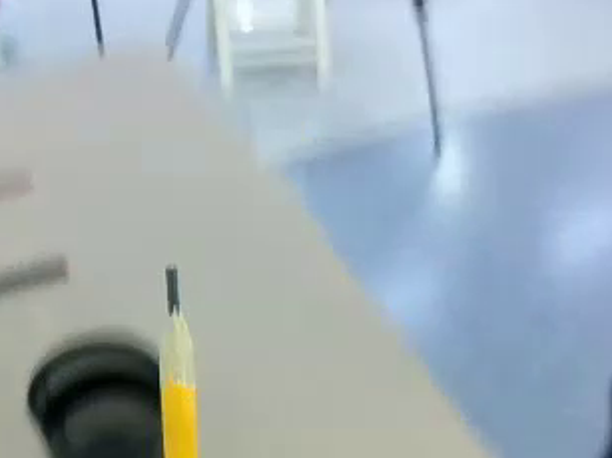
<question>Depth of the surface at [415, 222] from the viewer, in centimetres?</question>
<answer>220.8 cm.</answer>
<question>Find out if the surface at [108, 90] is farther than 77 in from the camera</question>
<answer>No.</answer>
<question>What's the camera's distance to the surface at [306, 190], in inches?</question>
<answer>90.9 in.</answer>
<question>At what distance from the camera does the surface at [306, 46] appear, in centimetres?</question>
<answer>288.6 cm.</answer>
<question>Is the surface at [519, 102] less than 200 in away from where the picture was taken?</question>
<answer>Yes.</answer>
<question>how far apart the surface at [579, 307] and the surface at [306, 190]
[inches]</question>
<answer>36.0 in.</answer>
